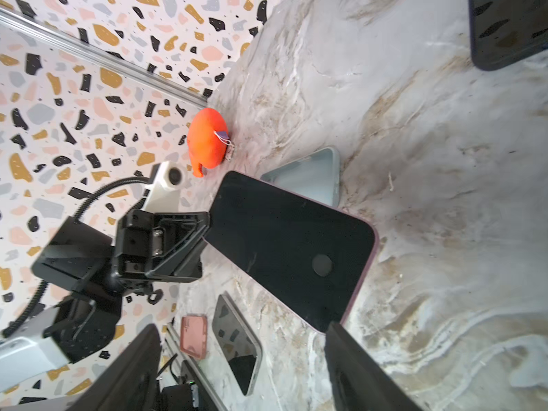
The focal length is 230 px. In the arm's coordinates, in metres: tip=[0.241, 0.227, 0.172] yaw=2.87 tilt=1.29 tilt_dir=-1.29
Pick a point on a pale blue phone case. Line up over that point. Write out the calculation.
Pale blue phone case: at (310, 175)
Where the gripper would land: (433, 333)
Error right in the image ~ -0.076 m
Error up in the image ~ 0.167 m
Image right, in the arm's axes = (cos(yaw), sin(yaw)) = (cos(2.87), sin(2.87)) = (-0.963, 0.268)
Image up, in the arm's axes = (-sin(yaw), cos(yaw)) = (-0.268, -0.963)
Move = error right * image right + error up * image up = -0.076 * (-0.963, 0.268) + 0.167 * (-0.268, -0.963) = (0.028, -0.181) m
New position = tip + move = (0.241, 0.227) + (0.028, -0.181) = (0.269, 0.046) m
Length of the move = sqrt(0.028**2 + (-0.181)**2) = 0.183 m
Lined up before the move (within 0.02 m)? 0.183 >= 0.02, so no
